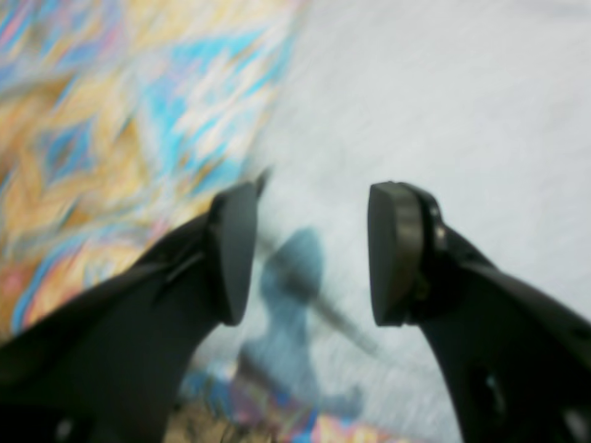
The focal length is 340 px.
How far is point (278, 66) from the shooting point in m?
0.213

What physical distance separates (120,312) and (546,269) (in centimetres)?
25.6

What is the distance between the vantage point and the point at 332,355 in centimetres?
19.5

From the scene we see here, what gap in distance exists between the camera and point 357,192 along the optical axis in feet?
0.684

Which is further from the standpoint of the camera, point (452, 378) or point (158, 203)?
point (158, 203)

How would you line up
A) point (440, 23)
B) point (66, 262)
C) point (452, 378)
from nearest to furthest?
point (452, 378) < point (66, 262) < point (440, 23)

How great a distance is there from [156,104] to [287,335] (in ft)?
0.508

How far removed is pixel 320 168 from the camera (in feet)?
0.683

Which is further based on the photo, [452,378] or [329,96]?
[329,96]

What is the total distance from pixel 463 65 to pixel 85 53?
24.2 cm

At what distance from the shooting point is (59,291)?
0.186 meters

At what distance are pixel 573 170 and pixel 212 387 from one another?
0.286 meters

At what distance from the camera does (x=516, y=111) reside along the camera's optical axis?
230 mm

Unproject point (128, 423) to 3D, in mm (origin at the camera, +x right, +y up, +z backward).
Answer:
(-32, -39, -66)

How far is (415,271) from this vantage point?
85 millimetres

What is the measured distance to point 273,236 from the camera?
0.200 meters

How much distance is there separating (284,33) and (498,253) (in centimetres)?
20.2

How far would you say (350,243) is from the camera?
0.671 ft

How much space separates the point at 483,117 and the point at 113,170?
24.0 cm

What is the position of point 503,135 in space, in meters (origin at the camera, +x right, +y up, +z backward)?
(0.149, 0.062, -0.226)

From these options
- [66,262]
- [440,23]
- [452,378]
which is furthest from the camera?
[440,23]

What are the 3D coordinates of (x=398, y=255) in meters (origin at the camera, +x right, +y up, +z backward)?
(0.027, -0.009, -0.085)

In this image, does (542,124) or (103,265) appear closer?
(103,265)
